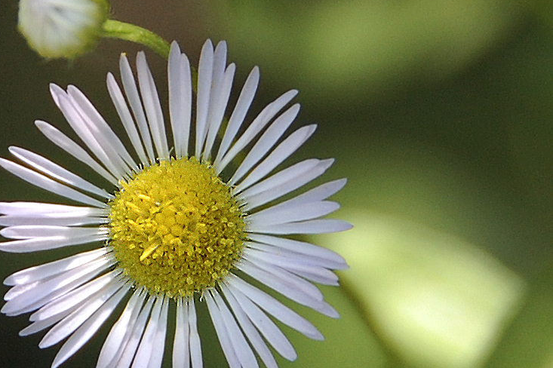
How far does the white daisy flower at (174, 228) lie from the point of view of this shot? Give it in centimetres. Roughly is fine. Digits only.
7

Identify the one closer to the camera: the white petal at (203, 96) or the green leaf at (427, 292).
white petal

